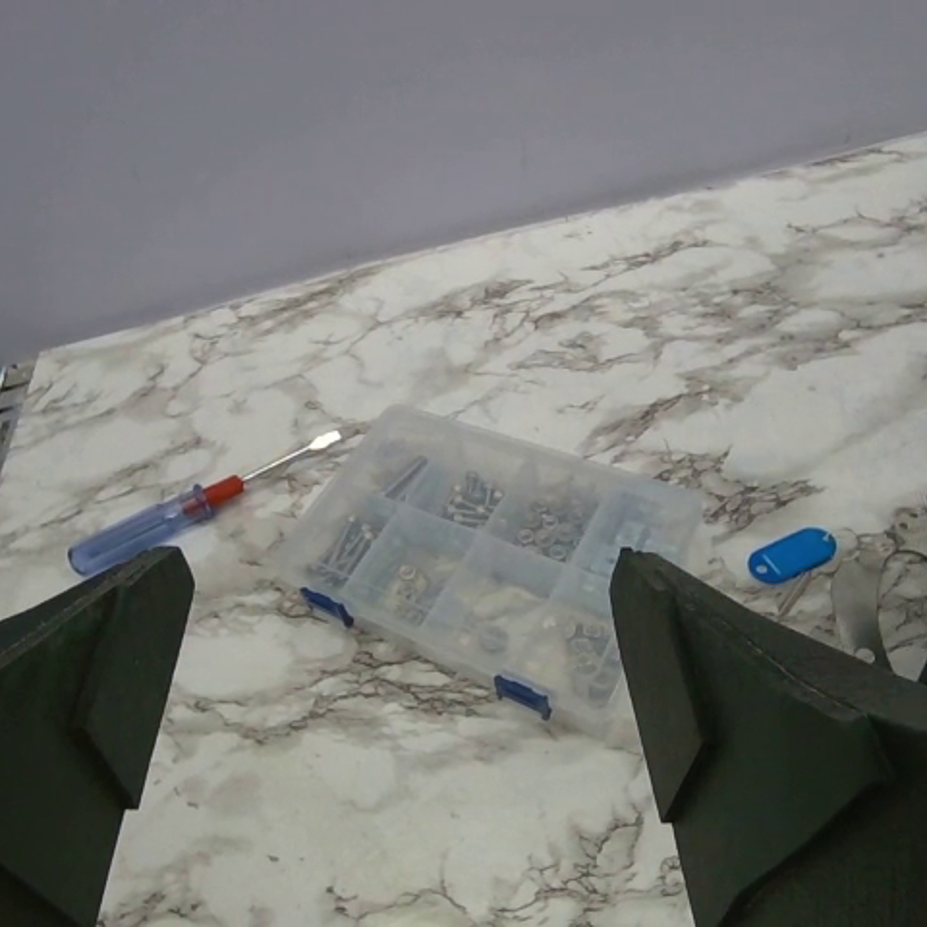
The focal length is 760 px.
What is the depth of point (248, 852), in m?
0.366
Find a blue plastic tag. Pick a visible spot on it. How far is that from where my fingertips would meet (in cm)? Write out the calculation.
Where the fingertips would meet: at (398, 569), depth ~ 14.9 cm
Blue plastic tag: at (806, 549), depth ~ 40.8 cm
Forward = object depth - fingertip depth = 40.8 - 14.9 = 25.9 cm
Right of the fingertips ~ 20.9 cm
Down from the fingertips ~ 2.3 cm
Distance = sqrt(forward**2 + right**2 + down**2) = sqrt(25.9**2 + 20.9**2 + 2.3**2) = 33.4 cm
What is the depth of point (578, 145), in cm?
62.6
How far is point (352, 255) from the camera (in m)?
0.672
